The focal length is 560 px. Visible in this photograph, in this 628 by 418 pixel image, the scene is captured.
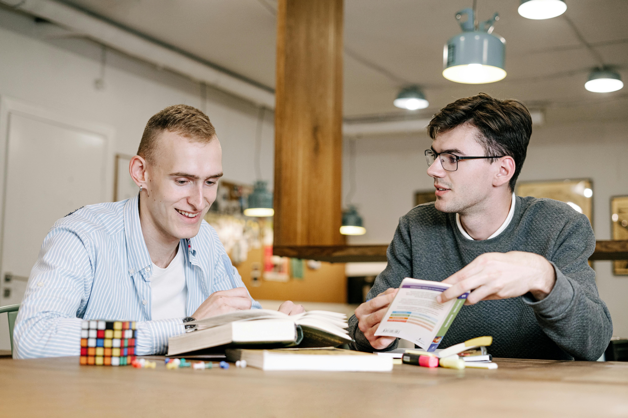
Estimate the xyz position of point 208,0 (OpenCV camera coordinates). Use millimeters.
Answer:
(-806, -1600, 4309)

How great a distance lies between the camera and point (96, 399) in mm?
764

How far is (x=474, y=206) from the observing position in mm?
1779

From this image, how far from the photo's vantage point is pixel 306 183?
306 centimetres

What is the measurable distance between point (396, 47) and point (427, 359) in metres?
4.52

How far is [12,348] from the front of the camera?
1.47 m

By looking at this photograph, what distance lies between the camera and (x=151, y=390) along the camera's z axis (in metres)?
0.82

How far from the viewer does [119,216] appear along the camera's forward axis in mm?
1681

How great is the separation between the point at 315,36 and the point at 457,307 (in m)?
2.33

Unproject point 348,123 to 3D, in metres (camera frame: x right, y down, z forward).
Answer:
(0.47, -1.19, 7.77)

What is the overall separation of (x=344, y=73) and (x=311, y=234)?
3259 mm

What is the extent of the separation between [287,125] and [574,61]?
369 centimetres

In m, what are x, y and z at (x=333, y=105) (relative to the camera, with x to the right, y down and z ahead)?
(0.11, -0.57, 3.09)

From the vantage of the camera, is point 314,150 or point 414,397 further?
point 314,150

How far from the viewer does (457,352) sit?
118cm

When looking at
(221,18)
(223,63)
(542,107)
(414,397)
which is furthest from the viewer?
(542,107)

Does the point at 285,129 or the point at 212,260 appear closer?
the point at 212,260

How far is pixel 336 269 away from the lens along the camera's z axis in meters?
8.20

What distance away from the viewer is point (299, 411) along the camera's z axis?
0.70 m

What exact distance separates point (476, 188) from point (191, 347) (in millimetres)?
1060

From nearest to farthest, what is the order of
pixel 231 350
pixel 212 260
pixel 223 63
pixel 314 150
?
pixel 231 350, pixel 212 260, pixel 314 150, pixel 223 63

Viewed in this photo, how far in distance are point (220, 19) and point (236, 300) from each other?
383 centimetres

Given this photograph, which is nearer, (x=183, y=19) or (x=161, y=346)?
(x=161, y=346)
